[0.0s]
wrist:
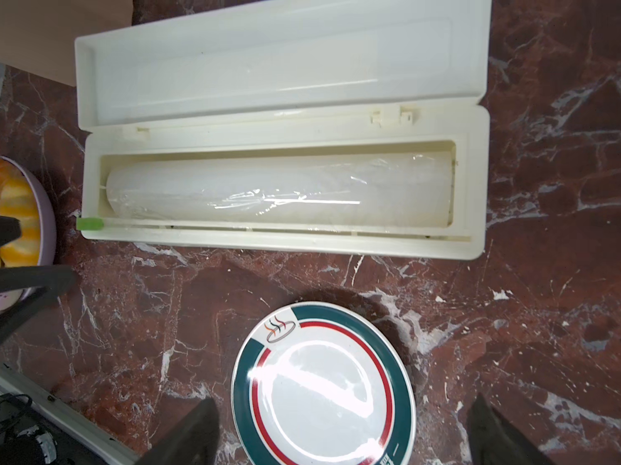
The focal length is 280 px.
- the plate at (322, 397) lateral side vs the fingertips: Left.
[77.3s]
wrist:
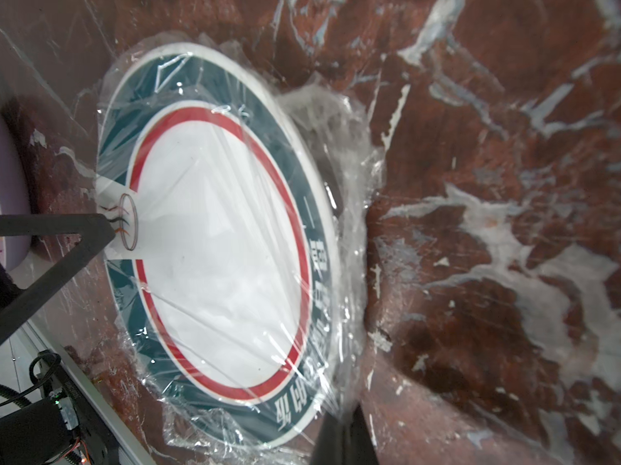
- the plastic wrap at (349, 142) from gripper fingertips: 9 centimetres.
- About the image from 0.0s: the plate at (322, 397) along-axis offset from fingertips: 13 centimetres.
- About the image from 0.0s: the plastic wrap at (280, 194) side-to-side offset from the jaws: 5 centimetres to the left.
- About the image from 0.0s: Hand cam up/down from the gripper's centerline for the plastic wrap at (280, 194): Up.
